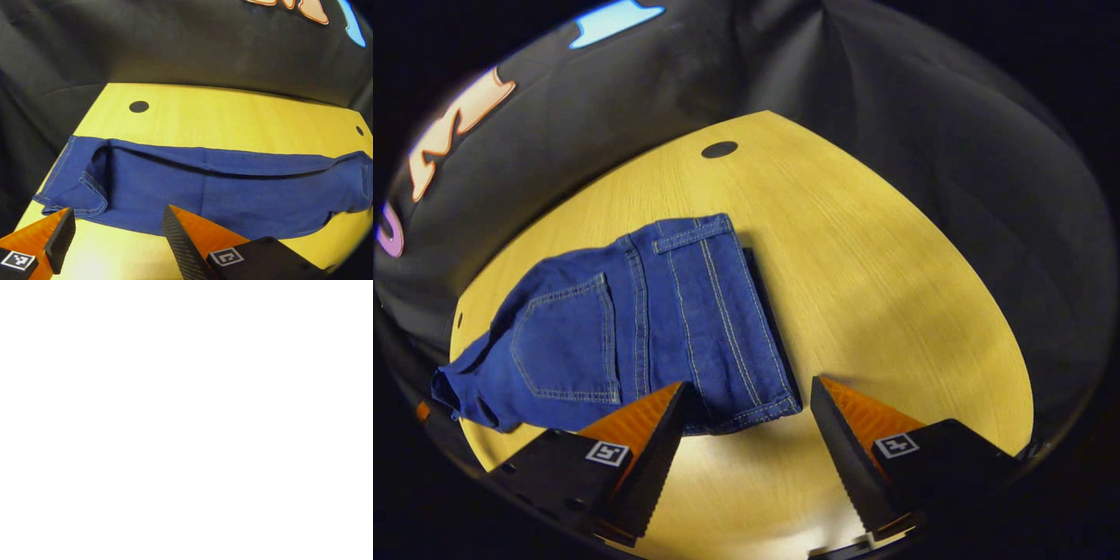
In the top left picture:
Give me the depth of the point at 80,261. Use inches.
8in
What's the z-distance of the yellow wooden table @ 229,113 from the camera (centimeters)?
51cm
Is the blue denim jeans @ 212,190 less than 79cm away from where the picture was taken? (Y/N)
Y
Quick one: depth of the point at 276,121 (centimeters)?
51cm
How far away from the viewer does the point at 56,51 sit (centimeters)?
45cm
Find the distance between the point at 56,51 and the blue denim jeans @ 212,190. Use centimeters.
64cm
